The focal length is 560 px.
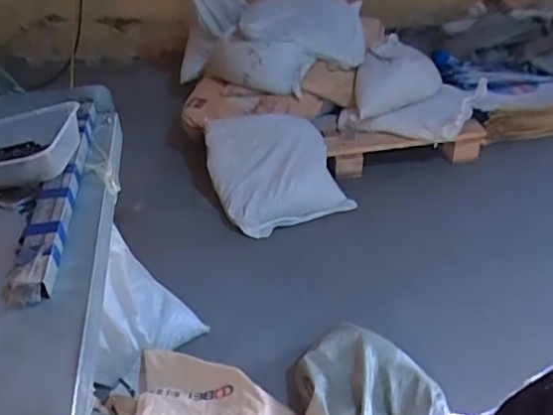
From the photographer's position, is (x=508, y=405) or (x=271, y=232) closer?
(x=508, y=405)

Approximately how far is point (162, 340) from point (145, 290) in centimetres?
13.4

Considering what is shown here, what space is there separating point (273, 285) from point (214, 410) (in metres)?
0.684

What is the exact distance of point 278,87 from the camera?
2.098m

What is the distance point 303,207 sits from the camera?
6.321 feet

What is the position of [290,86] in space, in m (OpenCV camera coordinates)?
(0.051, -0.450, 2.094)

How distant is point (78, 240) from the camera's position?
0.531 m

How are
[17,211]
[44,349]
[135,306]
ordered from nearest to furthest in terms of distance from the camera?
[44,349]
[17,211]
[135,306]

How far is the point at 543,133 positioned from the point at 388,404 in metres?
1.728

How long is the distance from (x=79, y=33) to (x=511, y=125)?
2.050m

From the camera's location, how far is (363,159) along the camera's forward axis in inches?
83.76

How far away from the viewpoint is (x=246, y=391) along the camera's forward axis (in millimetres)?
1253

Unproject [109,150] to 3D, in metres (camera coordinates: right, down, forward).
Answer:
(-0.197, -0.067, 0.653)

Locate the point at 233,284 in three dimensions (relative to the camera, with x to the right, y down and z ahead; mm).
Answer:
(-138, 249, 1809)

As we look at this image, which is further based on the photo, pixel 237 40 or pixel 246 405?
pixel 237 40

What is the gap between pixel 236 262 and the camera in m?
1.818

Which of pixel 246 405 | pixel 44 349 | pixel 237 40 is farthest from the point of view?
pixel 237 40

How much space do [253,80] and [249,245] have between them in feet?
2.137

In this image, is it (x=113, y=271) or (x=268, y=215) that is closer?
(x=113, y=271)

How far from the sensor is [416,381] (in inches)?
51.08

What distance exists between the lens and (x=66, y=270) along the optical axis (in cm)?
49.1

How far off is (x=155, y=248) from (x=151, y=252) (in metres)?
0.018

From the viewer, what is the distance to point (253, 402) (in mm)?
1233
